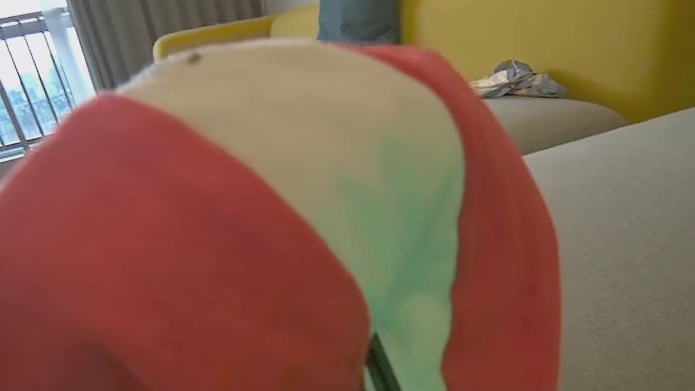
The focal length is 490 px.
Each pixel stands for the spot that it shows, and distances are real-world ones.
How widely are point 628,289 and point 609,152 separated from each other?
1.210ft

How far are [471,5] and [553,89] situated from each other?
17.09 inches

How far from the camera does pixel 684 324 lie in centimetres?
32.9

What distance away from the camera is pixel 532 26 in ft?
4.046

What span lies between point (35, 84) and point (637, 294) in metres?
3.676

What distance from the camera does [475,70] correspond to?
4.658 ft

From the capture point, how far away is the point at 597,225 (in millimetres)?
480

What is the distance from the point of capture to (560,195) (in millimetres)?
569

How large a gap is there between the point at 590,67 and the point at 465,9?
0.447m

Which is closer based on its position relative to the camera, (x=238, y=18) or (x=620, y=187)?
(x=620, y=187)

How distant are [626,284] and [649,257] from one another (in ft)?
0.164

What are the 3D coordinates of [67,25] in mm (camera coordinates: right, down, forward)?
(-1768, -1071, 3191)

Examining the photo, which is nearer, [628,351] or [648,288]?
[628,351]

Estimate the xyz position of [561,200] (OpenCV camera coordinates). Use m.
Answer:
(0.233, 0.007, 0.556)

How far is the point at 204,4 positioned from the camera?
11.414 feet

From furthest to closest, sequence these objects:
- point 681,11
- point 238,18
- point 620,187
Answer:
point 238,18
point 681,11
point 620,187

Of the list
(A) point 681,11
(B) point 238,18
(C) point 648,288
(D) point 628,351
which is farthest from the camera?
(B) point 238,18

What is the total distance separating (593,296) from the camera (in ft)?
1.215

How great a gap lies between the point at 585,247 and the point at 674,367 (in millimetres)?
159

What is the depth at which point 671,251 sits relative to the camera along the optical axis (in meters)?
0.415

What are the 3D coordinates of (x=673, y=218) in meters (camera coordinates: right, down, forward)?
(0.300, 0.022, 0.469)

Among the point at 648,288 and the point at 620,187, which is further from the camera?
the point at 620,187

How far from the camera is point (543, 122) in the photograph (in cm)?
97.6
